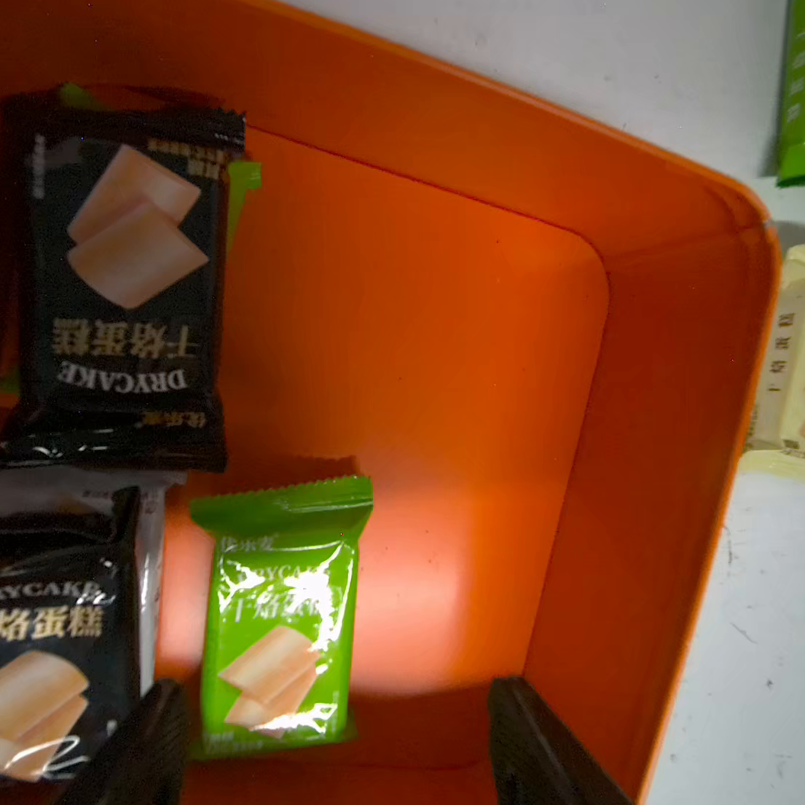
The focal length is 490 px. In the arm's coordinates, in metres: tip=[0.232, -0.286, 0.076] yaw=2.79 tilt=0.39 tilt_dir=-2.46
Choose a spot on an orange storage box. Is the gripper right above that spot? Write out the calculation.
Orange storage box: at (497, 299)
Spot straight below the gripper: (308, 581)
Gap right in the image ≈ 0.067 m
Gap up in the image ≈ 0.078 m
Image right, in the arm's axes = (cos(yaw), sin(yaw)) = (cos(2.79), sin(2.79)) = (-0.939, 0.344)
Image up, in the arm's axes = (-sin(yaw), cos(yaw)) = (-0.344, -0.939)
Move = gap right × image right + gap up × image up = 0.067 × (-0.939, 0.344) + 0.078 × (-0.344, -0.939) = (-0.090, -0.050) m
Goal = tip + move = (0.232, -0.286) + (-0.090, -0.050) = (0.142, -0.336) m
Distance to move = √((-0.090)² + (-0.050)²) = 0.103 m
Lined up (within 0.02 m)? 0.103 ≥ 0.02, so no
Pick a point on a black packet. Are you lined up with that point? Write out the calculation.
Black packet: at (119, 324)
Spot straight below the gripper: (308, 581)
Gap right in the image ≈ -0.044 m
Gap up in the image ≈ 0.069 m
Image right, in the arm's axes = (cos(yaw), sin(yaw)) = (cos(2.79), sin(2.79)) = (-0.939, 0.344)
Image up, in the arm's axes = (-sin(yaw), cos(yaw)) = (-0.344, -0.939)
Move = gap right × image right + gap up × image up = -0.044 × (-0.939, 0.344) + 0.069 × (-0.344, -0.939) = (0.018, -0.080) m
Goal = tip + move = (0.232, -0.286) + (0.018, -0.080) = (0.250, -0.366) m
Distance to move = √(0.018² + (-0.080)²) = 0.082 m
Lined up (within 0.02 m)? 0.082 ≥ 0.02, so no
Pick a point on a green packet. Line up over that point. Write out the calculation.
Green packet: at (279, 637)
Spot straight below the gripper: (308, 581)
Gap right in the image ≈ -0.009 m
Gap up in the image ≈ -0.015 m
Image right, in the arm's axes = (cos(yaw), sin(yaw)) = (cos(2.79), sin(2.79)) = (-0.939, 0.344)
Image up, in the arm's axes = (-sin(yaw), cos(yaw)) = (-0.344, -0.939)
Move = gap right × image right + gap up × image up = -0.009 × (-0.939, 0.344) + (-0.015) × (-0.344, -0.939) = (0.014, 0.011) m
Goal = tip + move = (0.232, -0.286) + (0.014, 0.011) = (0.246, -0.275) m
Distance to move = √(0.014² + 0.011²) = 0.018 m
Lined up before moving (within 0.02 m)? 0.018 < 0.02, so yes
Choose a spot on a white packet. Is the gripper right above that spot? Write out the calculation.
White packet: at (55, 488)
Spot straight below the gripper: (308, 581)
Gap right in the image ≈ -0.065 m
Gap up in the image ≈ 0.030 m
Image right, in the arm's axes = (cos(yaw), sin(yaw)) = (cos(2.79), sin(2.79)) = (-0.939, 0.344)
Image up, in the arm's axes = (-sin(yaw), cos(yaw)) = (-0.344, -0.939)
Move = gap right × image right + gap up × image up = -0.065 × (-0.939, 0.344) + 0.030 × (-0.344, -0.939) = (0.051, -0.051) m
Goal = tip + move = (0.232, -0.286) + (0.051, -0.051) = (0.283, -0.337) m
Distance to move = √(0.051² + (-0.051)²) = 0.072 m
Lined up (within 0.02 m)? 0.072 ≥ 0.02, so no
